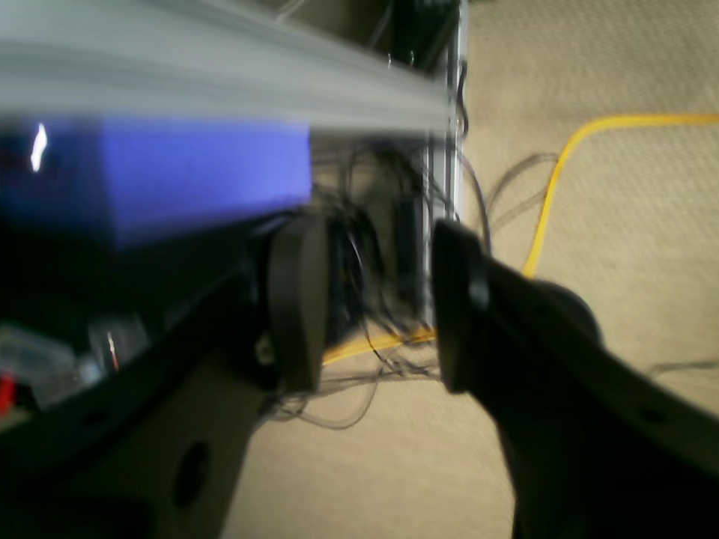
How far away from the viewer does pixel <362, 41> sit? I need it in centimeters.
73.8 centimeters, roughly.
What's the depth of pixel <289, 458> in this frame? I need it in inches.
I'd estimate 46.7 inches.
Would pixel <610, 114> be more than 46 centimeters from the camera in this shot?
Yes
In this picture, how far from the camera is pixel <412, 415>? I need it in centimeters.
96.2 centimeters from the camera.
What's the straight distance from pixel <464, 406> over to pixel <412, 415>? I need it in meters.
Roughly 0.133 meters in a straight line.
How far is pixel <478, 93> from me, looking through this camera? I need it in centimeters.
Estimated at 69.8 centimeters.
